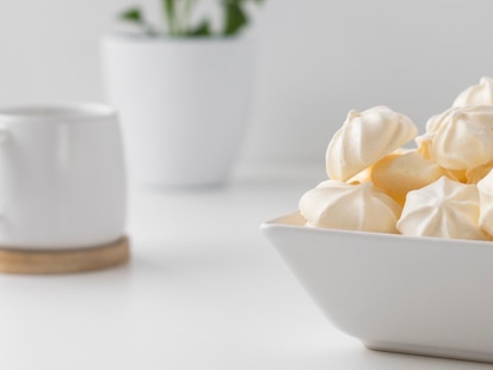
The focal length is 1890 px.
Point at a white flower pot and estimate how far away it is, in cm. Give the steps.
Location: (179, 105)
Edges: (152, 37), (209, 184)
Size in the image = sqrt((209 - 152)^2 + (184 - 37)^2) = 158 px
Physical size ≈ 13.0 cm
Depth = focal length * physical size / size in the image = 1890 * 13.0 / 158 = 155.5 cm
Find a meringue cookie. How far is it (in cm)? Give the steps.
Location: (350, 208)
Edges: (300, 202), (399, 213)
Size in the image = sqrt((399 - 300)^2 + (213 - 202)^2) = 100 px
Physical size ≈ 5.1 cm
Depth = focal length * physical size / size in the image = 1890 * 5.1 / 100 = 96.4 cm
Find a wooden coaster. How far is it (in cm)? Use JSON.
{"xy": [47, 259], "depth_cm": 118.9}
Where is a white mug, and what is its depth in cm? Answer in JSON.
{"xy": [43, 177], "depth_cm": 119.4}
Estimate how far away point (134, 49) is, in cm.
155.5
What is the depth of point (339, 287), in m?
0.96
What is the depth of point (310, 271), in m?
0.97
